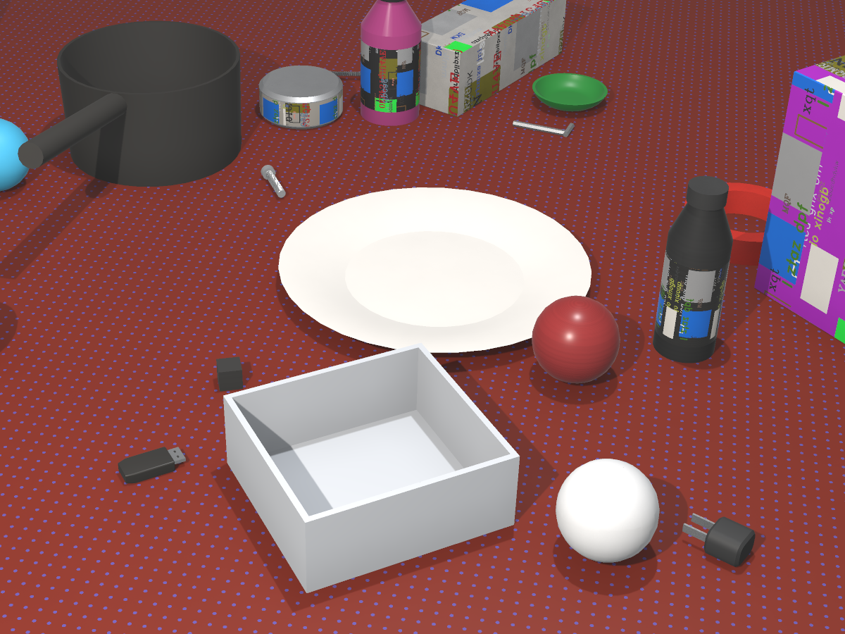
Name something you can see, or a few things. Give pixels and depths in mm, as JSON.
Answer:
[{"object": "block", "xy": [229, 373], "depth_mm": 1084}, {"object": "bin", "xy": [365, 455], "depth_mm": 1029}]

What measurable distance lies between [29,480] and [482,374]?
345 mm

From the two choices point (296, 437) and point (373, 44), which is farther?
point (373, 44)

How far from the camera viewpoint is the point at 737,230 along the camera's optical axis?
1314mm

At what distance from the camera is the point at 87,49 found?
1411 mm

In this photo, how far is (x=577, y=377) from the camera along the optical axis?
3.558 feet

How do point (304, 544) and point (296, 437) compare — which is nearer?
point (304, 544)

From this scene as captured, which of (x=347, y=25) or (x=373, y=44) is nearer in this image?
(x=373, y=44)

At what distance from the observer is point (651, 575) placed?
37.00 inches

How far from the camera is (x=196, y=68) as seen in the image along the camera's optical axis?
1453 millimetres

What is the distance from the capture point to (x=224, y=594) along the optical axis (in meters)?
0.915

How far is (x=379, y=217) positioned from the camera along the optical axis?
129.4 centimetres

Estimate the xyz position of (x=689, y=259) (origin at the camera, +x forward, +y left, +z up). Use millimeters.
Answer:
(1089, -201, 43)

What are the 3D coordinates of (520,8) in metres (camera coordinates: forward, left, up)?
(1.554, -0.105, 0.331)

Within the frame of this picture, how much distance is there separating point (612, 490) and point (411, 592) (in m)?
0.143

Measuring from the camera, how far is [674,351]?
113.6 centimetres

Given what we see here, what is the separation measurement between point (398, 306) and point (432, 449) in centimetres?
18.5

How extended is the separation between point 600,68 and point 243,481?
78.8 centimetres
